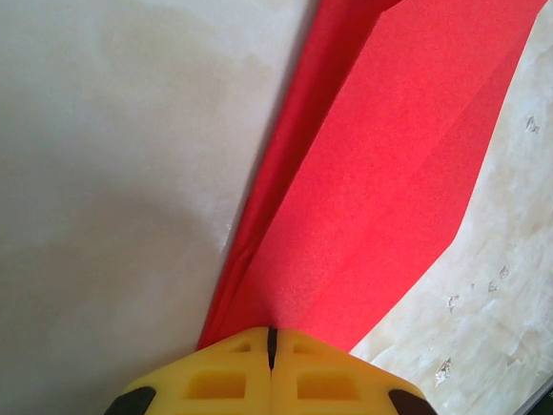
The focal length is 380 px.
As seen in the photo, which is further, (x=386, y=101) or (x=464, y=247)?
(x=464, y=247)

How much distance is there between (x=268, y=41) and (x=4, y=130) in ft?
0.153

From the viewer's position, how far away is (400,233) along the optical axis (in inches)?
4.47

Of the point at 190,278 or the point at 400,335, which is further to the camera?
the point at 400,335

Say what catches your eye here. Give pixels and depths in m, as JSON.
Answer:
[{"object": "red folds", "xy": [389, 171], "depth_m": 0.099}]

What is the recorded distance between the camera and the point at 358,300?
0.363 ft

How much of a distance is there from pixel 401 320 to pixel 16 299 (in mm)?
119

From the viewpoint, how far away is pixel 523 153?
0.517 feet

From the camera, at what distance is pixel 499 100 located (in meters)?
0.127

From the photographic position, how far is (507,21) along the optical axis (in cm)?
11.1

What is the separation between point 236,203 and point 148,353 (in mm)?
35

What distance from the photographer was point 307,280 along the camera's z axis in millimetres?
93

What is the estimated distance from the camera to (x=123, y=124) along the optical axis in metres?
0.060

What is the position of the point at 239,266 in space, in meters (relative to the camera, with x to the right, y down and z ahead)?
(-0.008, 0.013, 0.081)

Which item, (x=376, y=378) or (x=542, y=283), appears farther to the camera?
(x=542, y=283)

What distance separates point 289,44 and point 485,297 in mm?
161

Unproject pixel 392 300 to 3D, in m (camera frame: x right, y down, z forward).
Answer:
(0.038, 0.031, 0.125)

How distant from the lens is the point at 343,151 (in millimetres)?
86
